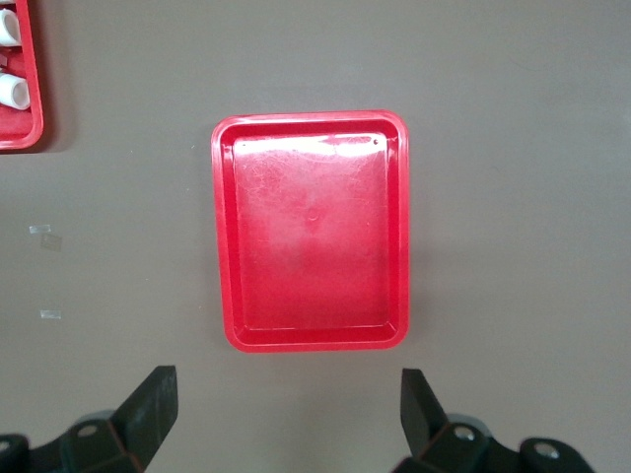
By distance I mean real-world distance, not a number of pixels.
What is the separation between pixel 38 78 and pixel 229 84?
0.251 m

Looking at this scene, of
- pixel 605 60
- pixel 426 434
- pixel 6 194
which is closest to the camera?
pixel 426 434

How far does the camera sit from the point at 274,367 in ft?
1.918

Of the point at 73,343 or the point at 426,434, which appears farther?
the point at 73,343

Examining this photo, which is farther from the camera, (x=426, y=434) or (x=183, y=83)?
(x=183, y=83)

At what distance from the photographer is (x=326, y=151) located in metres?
0.536

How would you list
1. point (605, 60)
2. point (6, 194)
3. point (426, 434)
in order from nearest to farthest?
point (426, 434) → point (605, 60) → point (6, 194)

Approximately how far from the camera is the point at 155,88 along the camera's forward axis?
52.9 cm

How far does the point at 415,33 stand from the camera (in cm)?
51.4

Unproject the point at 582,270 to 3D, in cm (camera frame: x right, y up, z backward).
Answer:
(38.8, -4.8, -55.6)

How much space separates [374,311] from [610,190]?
38.0 cm

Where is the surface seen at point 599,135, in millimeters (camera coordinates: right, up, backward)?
(394, 144, -529)

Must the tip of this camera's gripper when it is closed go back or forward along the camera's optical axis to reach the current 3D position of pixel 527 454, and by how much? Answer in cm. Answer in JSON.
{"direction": "back", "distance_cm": 6.8}

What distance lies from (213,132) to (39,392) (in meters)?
0.496

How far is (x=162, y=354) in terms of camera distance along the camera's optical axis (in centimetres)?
58.5

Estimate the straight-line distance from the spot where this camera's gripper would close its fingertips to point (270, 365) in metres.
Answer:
0.446

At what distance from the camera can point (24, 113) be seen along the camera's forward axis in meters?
0.529

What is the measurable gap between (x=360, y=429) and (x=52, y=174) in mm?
600

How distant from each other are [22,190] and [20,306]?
0.584ft

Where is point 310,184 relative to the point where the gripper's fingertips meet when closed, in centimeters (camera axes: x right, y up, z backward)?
(-0.1, 13.6, -38.0)

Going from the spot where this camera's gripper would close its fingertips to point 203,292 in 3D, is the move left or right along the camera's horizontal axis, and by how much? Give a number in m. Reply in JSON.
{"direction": "left", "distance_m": 0.160}

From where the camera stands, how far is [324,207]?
0.548 meters

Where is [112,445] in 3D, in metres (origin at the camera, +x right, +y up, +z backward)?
(-0.055, -0.056, -0.101)

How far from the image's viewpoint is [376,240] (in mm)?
553

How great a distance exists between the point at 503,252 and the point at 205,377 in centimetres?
48.7

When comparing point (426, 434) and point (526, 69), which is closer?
point (426, 434)

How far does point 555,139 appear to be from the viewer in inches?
20.88
